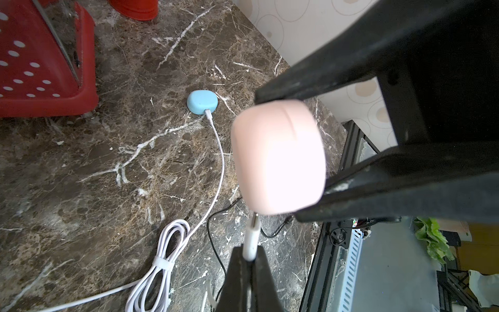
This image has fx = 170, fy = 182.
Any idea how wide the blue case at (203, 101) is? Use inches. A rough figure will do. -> around 2 in
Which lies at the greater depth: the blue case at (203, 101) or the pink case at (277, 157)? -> the blue case
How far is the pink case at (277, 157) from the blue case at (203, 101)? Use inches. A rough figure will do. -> around 12 in
